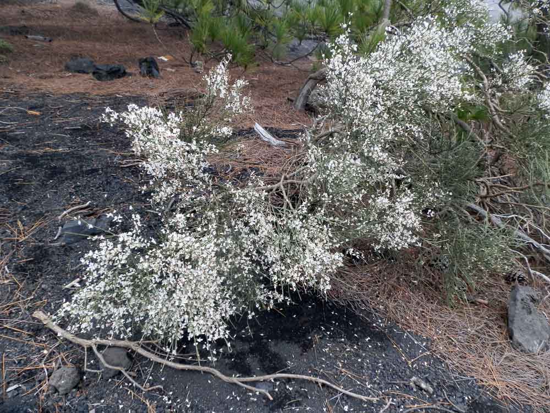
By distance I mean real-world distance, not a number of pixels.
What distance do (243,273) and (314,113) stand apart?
3.56 m

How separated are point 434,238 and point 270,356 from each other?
1.66 meters

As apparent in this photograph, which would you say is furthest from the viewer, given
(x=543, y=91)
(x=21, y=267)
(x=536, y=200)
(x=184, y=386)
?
(x=543, y=91)

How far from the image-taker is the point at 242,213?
2613 mm

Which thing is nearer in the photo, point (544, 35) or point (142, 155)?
point (142, 155)

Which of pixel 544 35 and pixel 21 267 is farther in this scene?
pixel 544 35

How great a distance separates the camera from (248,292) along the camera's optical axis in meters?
2.22

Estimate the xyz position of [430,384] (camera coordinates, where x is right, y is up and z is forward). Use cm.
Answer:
(95, -109, 214)

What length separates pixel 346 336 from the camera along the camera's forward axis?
2346 mm

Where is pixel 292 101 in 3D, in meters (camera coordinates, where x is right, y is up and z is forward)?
(0.28, 1.65, 5.48)

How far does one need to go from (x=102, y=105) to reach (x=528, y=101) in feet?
15.9

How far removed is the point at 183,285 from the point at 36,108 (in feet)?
11.9

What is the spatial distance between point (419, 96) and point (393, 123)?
1.08 ft

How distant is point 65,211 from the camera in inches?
108

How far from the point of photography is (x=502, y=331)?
2600 millimetres

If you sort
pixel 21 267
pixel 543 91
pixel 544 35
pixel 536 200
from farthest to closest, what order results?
pixel 544 35 → pixel 543 91 → pixel 536 200 → pixel 21 267

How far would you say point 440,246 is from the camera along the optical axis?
2.78 m

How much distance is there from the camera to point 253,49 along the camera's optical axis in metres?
5.20

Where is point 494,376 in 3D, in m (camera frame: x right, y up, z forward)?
(1.42, -1.10, 2.27)

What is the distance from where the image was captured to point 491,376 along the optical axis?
2.26 meters

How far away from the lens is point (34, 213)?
272 cm

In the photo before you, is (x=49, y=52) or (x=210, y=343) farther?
(x=49, y=52)

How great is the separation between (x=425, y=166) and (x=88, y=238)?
277cm
